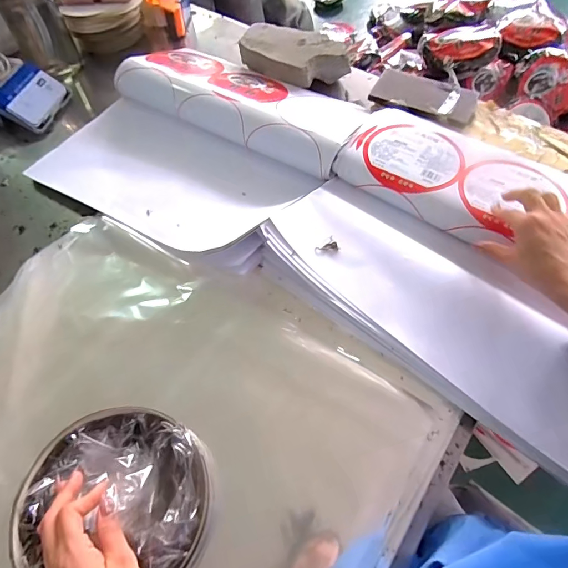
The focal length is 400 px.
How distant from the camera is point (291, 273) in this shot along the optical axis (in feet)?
1.81

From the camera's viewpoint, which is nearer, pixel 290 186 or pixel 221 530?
pixel 221 530

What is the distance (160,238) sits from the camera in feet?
1.94

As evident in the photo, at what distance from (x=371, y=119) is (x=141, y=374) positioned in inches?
21.95

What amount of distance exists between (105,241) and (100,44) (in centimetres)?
54.9

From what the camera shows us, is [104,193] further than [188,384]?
Yes

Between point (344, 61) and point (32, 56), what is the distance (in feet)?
1.98

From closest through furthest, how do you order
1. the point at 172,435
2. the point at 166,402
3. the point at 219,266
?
the point at 172,435
the point at 166,402
the point at 219,266

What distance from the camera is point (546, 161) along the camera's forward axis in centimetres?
65.2

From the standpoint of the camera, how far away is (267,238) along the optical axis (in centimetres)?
54.7

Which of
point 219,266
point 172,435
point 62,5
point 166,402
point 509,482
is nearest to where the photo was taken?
point 172,435

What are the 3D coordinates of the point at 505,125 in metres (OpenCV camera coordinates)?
(0.386, -0.276, 0.699)

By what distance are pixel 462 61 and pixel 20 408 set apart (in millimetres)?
1078

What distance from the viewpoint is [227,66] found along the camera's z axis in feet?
2.65

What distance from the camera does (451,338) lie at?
514mm

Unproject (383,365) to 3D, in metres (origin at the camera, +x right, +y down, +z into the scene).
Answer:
(0.124, 0.103, 0.504)

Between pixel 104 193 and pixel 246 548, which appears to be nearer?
pixel 246 548

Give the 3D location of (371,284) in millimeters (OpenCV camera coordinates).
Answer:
(121, 1, 551)

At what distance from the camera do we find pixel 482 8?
3.446ft

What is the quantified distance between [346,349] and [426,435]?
134mm

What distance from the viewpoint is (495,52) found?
0.93 meters

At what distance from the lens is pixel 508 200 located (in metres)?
0.55

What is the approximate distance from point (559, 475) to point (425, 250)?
30.7cm
